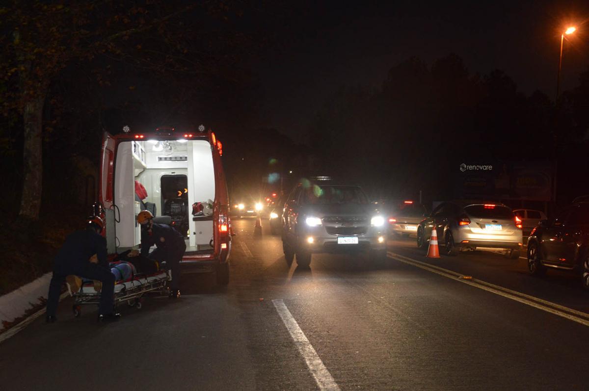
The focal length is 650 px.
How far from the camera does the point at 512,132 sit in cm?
5406

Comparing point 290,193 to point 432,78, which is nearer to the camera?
point 290,193

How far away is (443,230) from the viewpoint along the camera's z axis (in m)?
18.8

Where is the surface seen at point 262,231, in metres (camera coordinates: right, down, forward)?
(-1.56, 1.76, 31.64)

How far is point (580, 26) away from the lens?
27.7m

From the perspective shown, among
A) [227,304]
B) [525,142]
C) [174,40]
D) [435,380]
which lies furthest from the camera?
[525,142]

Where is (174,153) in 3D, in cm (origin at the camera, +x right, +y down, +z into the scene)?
(-265, -92, 1435)

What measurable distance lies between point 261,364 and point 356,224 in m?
8.83

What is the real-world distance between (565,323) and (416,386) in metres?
3.75

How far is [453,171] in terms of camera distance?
165 feet

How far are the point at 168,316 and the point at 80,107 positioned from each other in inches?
542

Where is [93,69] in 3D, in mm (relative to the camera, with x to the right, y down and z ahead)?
(-4836, -3035, 15680)

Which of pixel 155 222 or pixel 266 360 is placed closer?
pixel 266 360

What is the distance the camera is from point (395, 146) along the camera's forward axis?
5216 centimetres

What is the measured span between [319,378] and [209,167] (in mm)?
8177

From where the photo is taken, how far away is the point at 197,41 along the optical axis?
16.2m

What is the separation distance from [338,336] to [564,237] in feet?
22.5

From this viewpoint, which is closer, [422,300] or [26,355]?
[26,355]

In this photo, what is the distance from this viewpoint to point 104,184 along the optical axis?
1133cm

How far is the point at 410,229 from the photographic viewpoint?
82.6 ft

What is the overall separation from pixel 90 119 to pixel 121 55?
11021mm

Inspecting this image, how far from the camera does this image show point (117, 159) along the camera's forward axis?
1178 cm

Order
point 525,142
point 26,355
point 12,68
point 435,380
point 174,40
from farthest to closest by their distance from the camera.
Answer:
1. point 525,142
2. point 174,40
3. point 12,68
4. point 26,355
5. point 435,380
